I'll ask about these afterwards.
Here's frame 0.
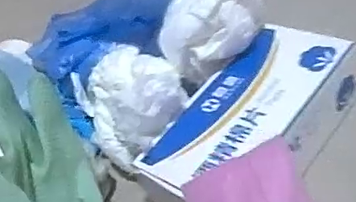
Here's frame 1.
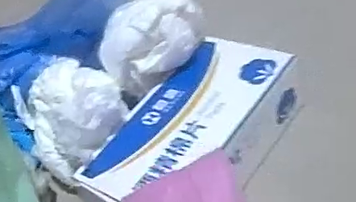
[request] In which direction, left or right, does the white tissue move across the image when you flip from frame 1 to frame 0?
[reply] right
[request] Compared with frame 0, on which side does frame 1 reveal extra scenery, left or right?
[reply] right
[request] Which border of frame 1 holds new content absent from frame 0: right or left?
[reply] right
